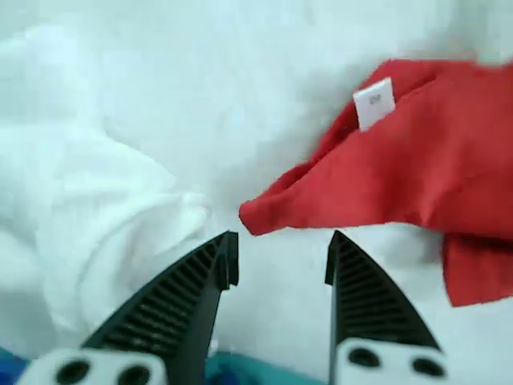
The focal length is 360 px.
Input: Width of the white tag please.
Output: Roughly 1.6 centimetres
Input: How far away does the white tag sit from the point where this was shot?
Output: Roughly 14.9 centimetres
